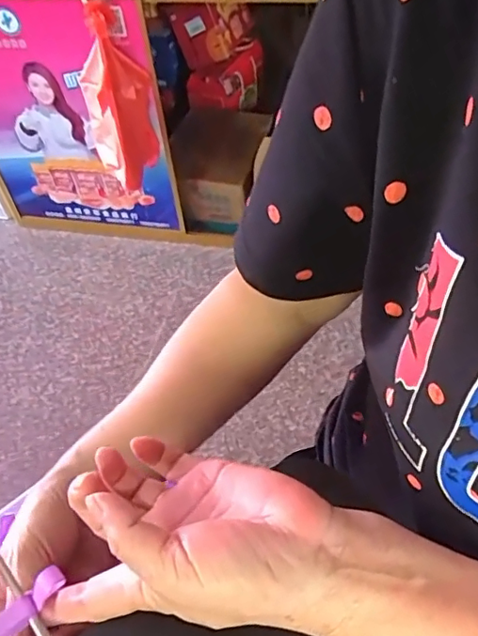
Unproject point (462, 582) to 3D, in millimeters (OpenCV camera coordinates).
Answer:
(93, 111, 221)

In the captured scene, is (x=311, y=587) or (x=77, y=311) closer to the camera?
(x=311, y=587)

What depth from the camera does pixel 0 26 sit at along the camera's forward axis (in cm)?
132.8

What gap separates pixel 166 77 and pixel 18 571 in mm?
2018

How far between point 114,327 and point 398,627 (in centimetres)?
129.7

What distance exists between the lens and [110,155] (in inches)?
54.75

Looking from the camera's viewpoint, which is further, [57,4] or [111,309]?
[111,309]

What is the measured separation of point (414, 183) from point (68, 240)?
5.457 ft

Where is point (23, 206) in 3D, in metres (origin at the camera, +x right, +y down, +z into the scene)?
(-0.707, -0.366, 1.769)

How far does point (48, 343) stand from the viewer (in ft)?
4.702

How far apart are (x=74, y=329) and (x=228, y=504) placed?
50.32 inches

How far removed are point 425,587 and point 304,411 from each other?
100.9cm

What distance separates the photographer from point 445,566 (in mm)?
227

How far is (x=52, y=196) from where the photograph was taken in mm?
1668

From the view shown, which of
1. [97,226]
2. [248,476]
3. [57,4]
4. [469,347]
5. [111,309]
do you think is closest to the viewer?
[469,347]

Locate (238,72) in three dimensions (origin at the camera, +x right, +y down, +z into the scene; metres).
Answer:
(-0.003, -0.863, 1.920)

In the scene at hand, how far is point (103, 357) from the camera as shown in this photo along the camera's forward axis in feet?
4.530

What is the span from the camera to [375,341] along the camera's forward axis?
0.311 meters

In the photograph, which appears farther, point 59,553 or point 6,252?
point 6,252

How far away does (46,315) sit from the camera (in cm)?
151.6

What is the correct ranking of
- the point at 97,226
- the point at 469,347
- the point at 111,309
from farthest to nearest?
the point at 97,226 > the point at 111,309 > the point at 469,347

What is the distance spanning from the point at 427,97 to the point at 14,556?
31.0cm

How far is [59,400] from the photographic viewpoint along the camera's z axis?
4.264 feet
